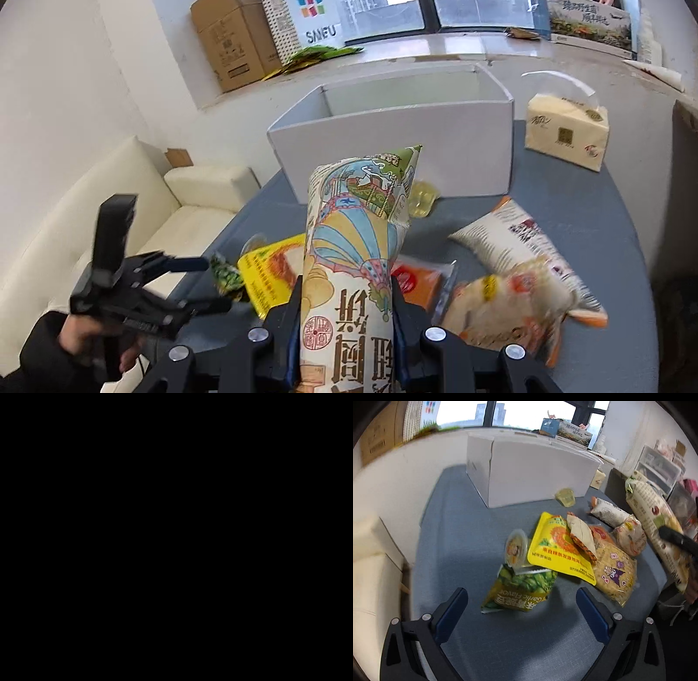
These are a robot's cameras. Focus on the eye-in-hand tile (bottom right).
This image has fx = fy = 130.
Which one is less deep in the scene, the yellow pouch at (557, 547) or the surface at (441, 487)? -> The yellow pouch at (557, 547) is closest.
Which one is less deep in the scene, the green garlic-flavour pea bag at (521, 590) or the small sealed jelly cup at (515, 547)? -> The green garlic-flavour pea bag is closest.
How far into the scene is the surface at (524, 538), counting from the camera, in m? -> Roughly 0.137 m.
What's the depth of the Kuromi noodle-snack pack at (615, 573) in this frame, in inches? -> Roughly 5.9 in from the viewpoint.
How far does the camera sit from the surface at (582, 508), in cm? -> 28.9 cm from the camera.
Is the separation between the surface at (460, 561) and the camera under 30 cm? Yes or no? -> Yes
